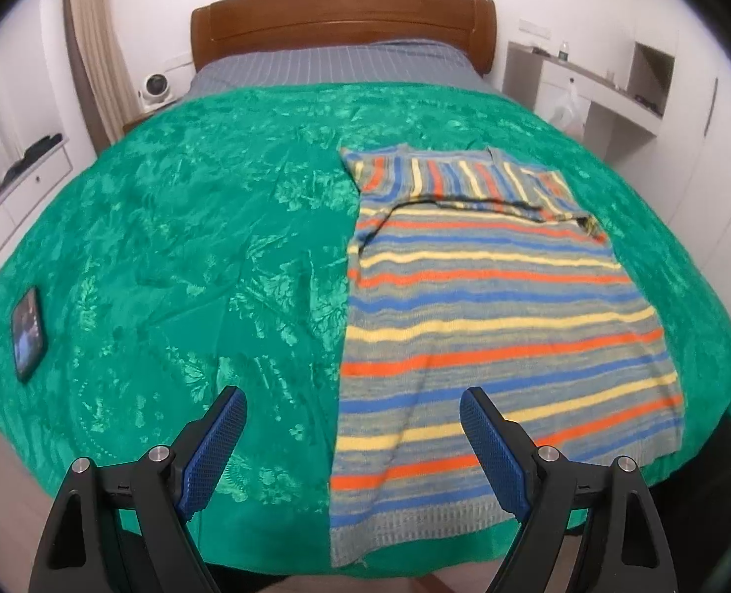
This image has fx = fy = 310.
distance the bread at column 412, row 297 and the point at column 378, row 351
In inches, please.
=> I don't see the bread anywhere in the frame.
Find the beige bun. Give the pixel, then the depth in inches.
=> I don't see a beige bun.
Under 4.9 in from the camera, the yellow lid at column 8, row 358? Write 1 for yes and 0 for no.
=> This photo doesn't show any yellow lid.
Check whether the camera can see a green bedspread. Write 1 for yes and 0 for no.
=> 1
Can you tell how far the point at column 294, row 336 is from the camera? In inches, please.
=> It's about 9 in away.
Depth estimate for the point at column 190, row 448, please. In inches, please.
=> 3 in or so.
Give the pixel coordinates of the striped sweater.
=> column 494, row 316
